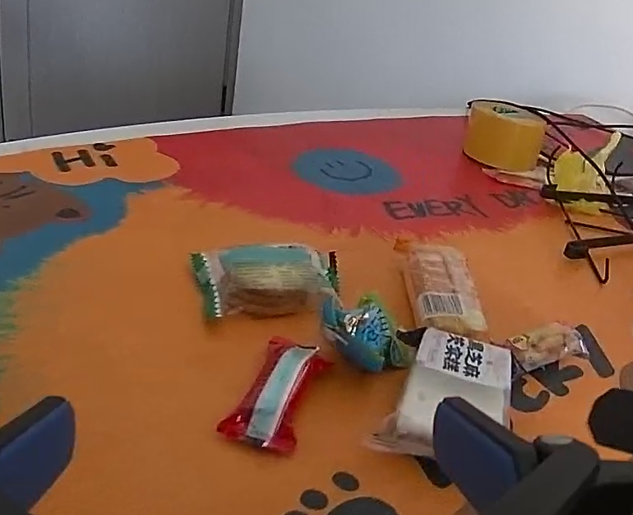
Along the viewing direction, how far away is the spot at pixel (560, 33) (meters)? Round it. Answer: 0.93 metres
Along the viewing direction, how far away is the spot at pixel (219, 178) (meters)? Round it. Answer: 0.48 metres
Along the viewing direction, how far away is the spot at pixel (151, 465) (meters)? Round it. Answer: 0.24 metres
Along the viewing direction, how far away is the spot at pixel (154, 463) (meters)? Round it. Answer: 0.24 metres
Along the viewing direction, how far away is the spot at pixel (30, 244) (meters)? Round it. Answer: 0.36 metres
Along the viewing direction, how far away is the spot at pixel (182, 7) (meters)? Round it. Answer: 1.87 metres
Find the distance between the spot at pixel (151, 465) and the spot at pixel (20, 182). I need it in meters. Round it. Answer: 0.28 metres
